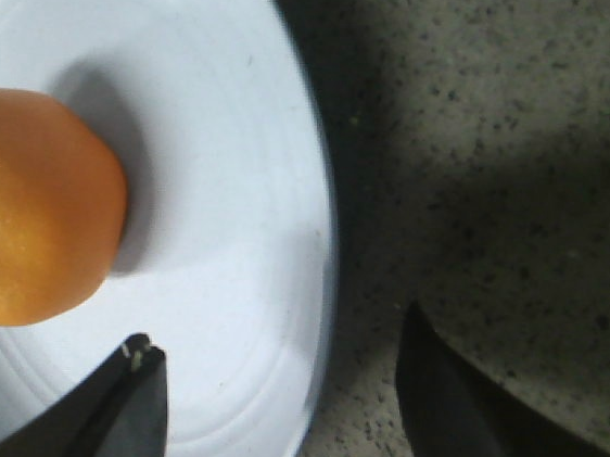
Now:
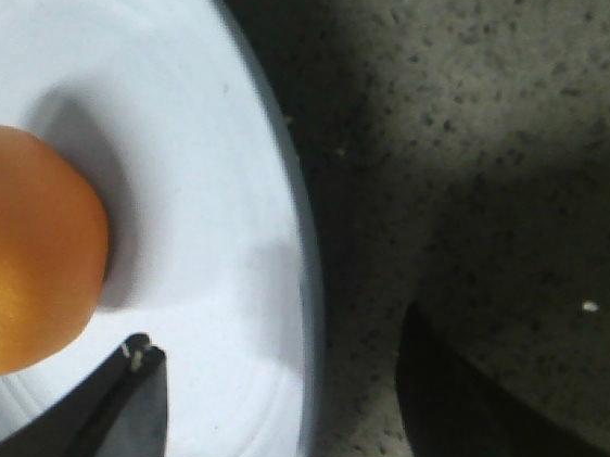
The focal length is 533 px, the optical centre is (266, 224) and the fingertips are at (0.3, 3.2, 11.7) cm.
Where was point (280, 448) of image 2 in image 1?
[286, 397]
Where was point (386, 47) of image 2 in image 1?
[400, 25]
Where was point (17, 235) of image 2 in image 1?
[49, 187]
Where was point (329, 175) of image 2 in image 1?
[341, 141]
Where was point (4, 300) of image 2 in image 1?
[34, 247]
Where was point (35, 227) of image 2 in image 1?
[65, 181]
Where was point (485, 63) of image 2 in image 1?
[487, 41]
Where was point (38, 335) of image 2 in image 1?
[62, 285]
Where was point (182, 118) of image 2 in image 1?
[206, 90]
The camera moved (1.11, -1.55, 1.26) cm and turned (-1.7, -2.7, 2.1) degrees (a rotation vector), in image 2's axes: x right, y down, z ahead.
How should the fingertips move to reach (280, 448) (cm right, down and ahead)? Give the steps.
In image 1: (286, 397)
Lens distortion: small
Corrected for the turn = (286, 397) rotated by (1.7, 2.7, -2.1) degrees = (317, 379)
Shift in y = 379 - 448 = -69 px
Pixels from centre = 379 - 224 = 155 px
Depth = (focal length * move down - pixels from centre * move ahead) / shift = (533 * (-1.55) - 155 * 1.26) / (-69) = (-826.15 - 195.3) / (-69) = -1021.45 / (-69) = 14.8 cm
Right of the camera = (x - centre x) * depth / focal length = (280 - 266) * 14.8 / 533 = 0.4 cm
Down from the camera = (y - centre y) * depth / focal length = (448 - 224) * 14.8 / 533 = 6.2 cm
From the fingertips = (right, down, depth) - fingertips = (0.4, 6.2, 14.8) - (0.3, 3.2, 11.7) = (0.1, 3.0, 3.1) cm
If I closed now, would that point be between the fingertips? no
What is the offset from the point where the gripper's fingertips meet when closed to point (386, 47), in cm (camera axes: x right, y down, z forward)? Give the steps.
In image 1: (400, 25)
Lens distortion: small
Corrected for the turn = (400, 25) rotated by (1.7, 2.7, -2.1) degrees = (421, -1)
Shift in y = -1 - 47 = -48 px
Pixels from centre = -1 - 224 = -225 px
Depth = (focal length * move down - pixels from centre * move ahead) / shift = (533 * (-1.55) - (-225) * 1.26) / (-48) = (-826.15 - (-283.5)) / (-48) = -542.65 / (-48) = 11.3 cm
Right of the camera = (x - centre x) * depth / focal length = (386 - 266) * 11.3 / 533 = 2.5 cm
Down from the camera = (y - centre y) * depth / focal length = (47 - 224) * 11.3 / 533 = -3.8 cm
From the fingertips = (right, down, depth) - fingertips = (2.5, -3.8, 11.3) - (0.3, 3.2, 11.7) = (2.2, -7.0, -0.4) cm
If I closed now, would that point be between the fingertips? no
